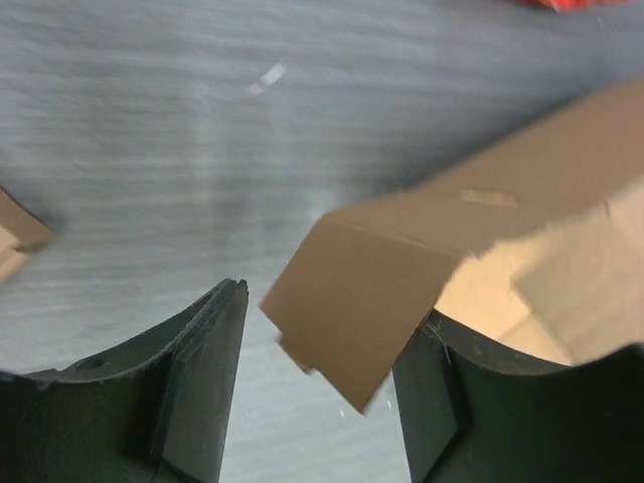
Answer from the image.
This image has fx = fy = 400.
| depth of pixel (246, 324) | 22 cm |
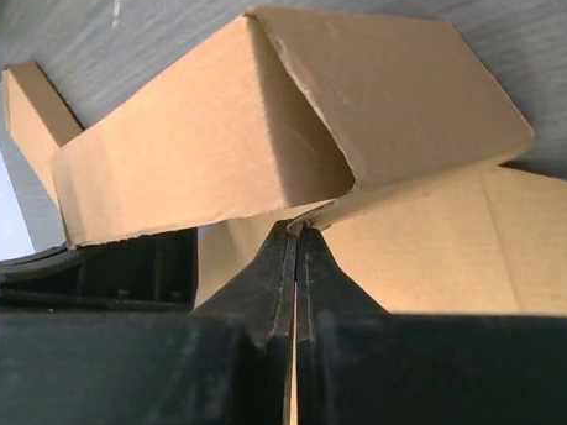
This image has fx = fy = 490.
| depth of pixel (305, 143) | 11 cm |
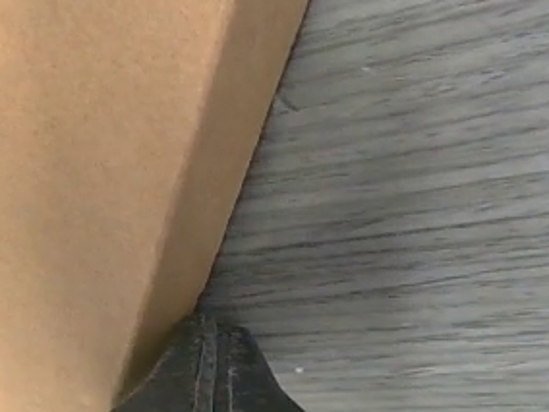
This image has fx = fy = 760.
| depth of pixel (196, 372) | 11 cm |
